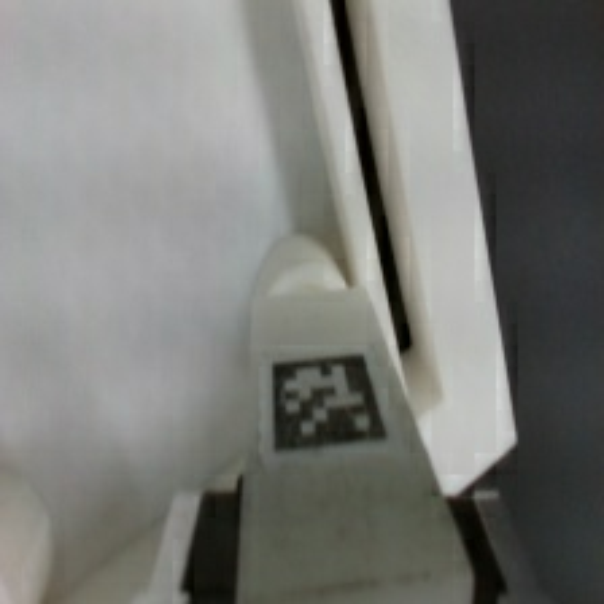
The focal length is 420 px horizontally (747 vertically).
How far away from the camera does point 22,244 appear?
13.6 cm

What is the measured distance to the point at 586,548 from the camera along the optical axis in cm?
17.9

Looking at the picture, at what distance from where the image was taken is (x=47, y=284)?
139 mm

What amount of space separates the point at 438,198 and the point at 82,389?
12.0 cm

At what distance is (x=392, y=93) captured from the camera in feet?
0.38

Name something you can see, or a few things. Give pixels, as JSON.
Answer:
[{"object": "leg", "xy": [330, 365]}]

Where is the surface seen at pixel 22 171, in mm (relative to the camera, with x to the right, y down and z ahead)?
(-88, -22, 133)

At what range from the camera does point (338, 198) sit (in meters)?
0.14

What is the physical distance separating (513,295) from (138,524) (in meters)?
0.14

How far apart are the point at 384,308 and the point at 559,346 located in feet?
0.26

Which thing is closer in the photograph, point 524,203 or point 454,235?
point 454,235

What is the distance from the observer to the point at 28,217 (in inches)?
5.32

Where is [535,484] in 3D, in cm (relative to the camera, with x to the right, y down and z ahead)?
(9.2, 4.2, 17.2)

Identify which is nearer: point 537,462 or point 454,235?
point 454,235

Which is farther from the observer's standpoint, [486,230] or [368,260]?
[486,230]

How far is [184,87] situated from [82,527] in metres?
0.09

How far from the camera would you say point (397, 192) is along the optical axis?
0.12 meters

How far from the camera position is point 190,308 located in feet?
0.47
